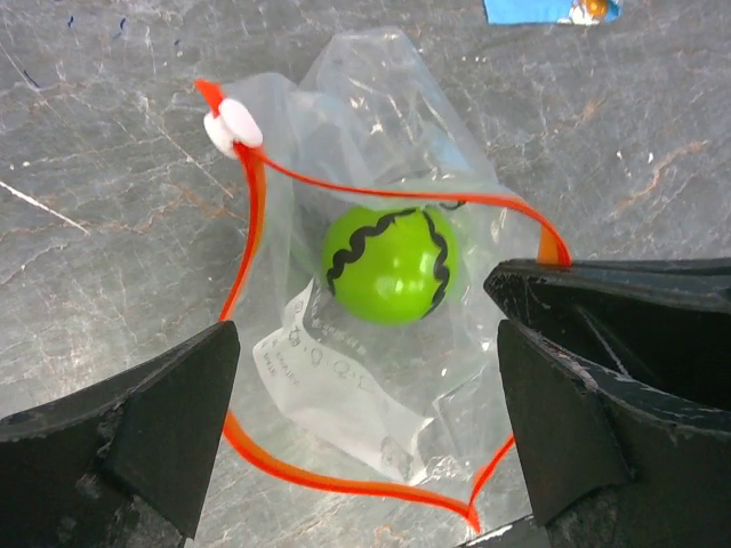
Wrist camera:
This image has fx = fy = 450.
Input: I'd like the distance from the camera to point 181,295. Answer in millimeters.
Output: Depth: 289 mm.
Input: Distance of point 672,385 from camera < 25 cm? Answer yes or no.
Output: Yes.
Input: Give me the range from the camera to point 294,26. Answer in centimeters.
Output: The depth is 31.6 cm.
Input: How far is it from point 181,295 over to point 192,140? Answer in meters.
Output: 0.101 m
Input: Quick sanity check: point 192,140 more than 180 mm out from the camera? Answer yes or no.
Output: Yes.
